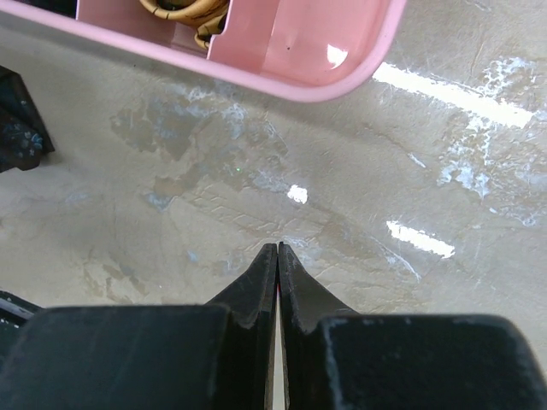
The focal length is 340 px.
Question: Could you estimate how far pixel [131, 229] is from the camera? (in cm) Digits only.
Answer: 25.1

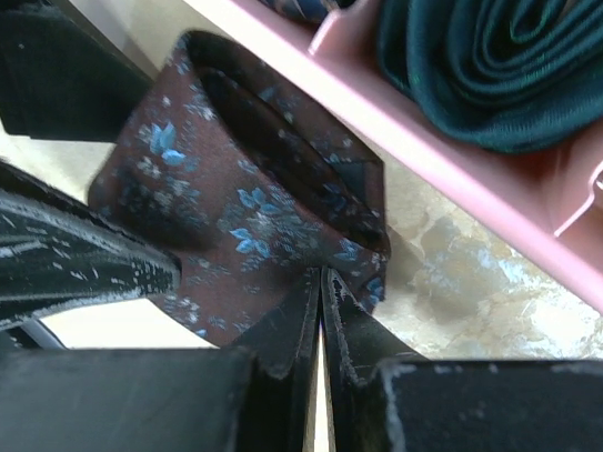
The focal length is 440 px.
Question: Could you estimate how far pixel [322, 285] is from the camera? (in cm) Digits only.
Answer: 12.4

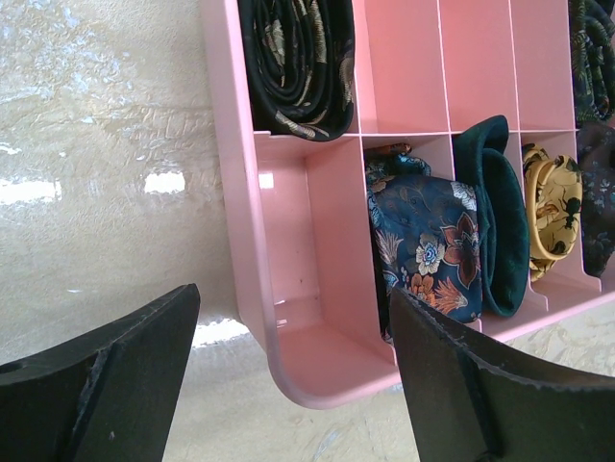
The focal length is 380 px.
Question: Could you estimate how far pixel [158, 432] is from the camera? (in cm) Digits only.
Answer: 11.0

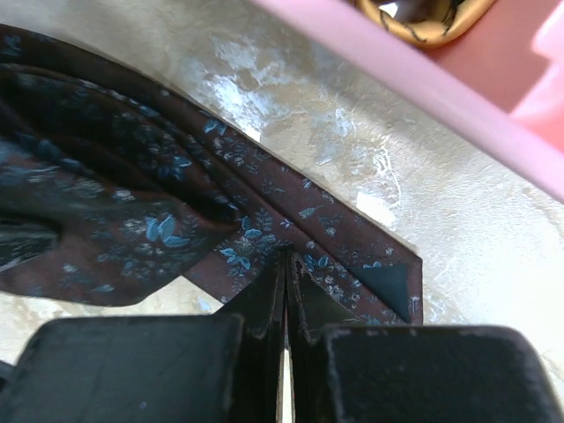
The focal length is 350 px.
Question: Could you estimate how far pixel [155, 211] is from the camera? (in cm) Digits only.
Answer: 10.6

